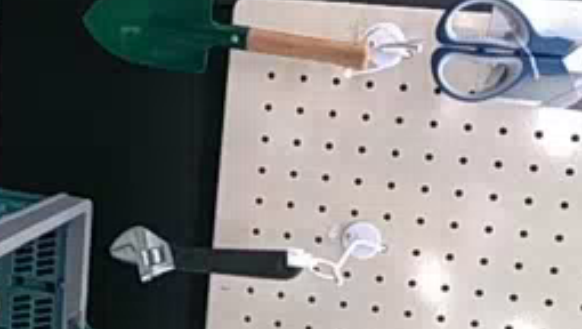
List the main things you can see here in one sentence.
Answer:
I can see a green trowel with a wooden handle, scissors, an adjustable wrench, a pegboard with white hooks, and part of a teal and grey crate.
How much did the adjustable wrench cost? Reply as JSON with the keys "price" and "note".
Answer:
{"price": null, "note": "The photo can't show what the wrench cost."}
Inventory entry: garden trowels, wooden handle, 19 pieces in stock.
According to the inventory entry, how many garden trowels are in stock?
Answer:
The entry says there are 19 pieces in stock.
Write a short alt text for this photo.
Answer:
Hand tools hang from white hooks on a pale pegboard against a dark background.
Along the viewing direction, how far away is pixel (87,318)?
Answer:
The camera is 53.2 centimetres from pixel (87,318).
